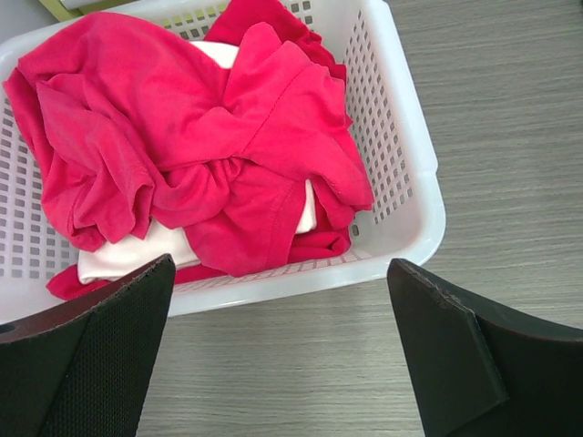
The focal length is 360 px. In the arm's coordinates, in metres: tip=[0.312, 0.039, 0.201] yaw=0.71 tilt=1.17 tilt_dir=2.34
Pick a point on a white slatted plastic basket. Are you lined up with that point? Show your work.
White slatted plastic basket: at (404, 227)
Where the gripper would land if lowered vertically: (304, 285)
Offset right in the image ~ 0.068 m
Offset up in the image ~ 0.042 m
Image right, in the arm's axes = (cos(yaw), sin(yaw)) = (cos(0.71), sin(0.71)) = (0.758, 0.652)
Image up, in the arm's axes = (-sin(yaw), cos(yaw)) = (-0.652, 0.758)
Move = offset right * image right + offset up * image up = 0.068 * (0.758, 0.652) + 0.042 * (-0.652, 0.758) = (0.024, 0.076) m
Goal = tip + move = (0.312, 0.039) + (0.024, 0.076) = (0.336, 0.115) m
Length of the move = sqrt(0.024**2 + 0.076**2) = 0.080 m
Lined up (within 0.02 m)? 0.080 >= 0.02, so no
